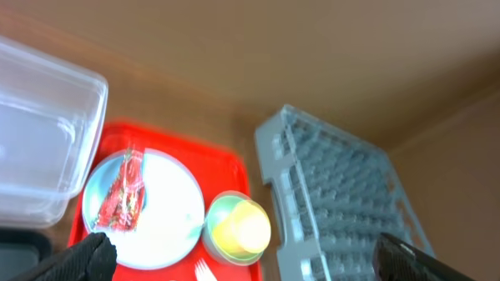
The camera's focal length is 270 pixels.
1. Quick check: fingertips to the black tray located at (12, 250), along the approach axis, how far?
about 15 cm
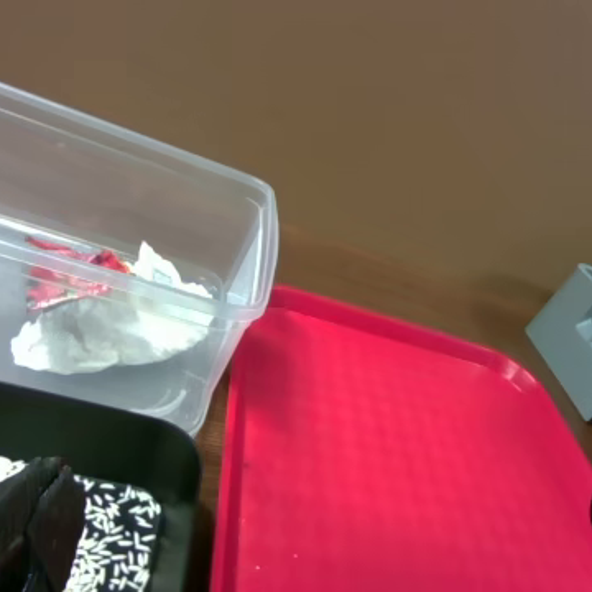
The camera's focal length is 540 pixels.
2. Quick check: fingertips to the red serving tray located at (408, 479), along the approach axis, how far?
about 19 cm
